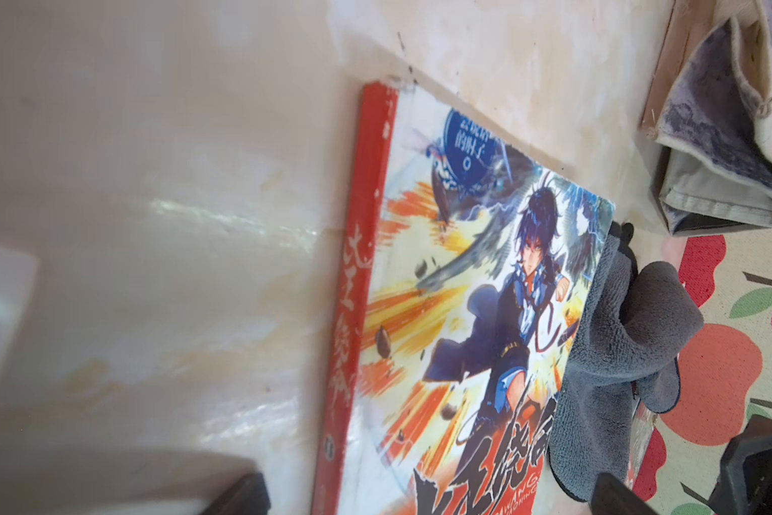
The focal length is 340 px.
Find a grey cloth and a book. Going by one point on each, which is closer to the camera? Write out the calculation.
Grey cloth: at (641, 319), depth ≈ 23.9 cm
Book: at (473, 244), depth ≈ 11.5 cm
Compare the depths: 11.5 < 23.9
Closer: book
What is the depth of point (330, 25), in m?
0.083
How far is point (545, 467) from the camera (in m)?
0.276
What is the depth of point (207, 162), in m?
0.072
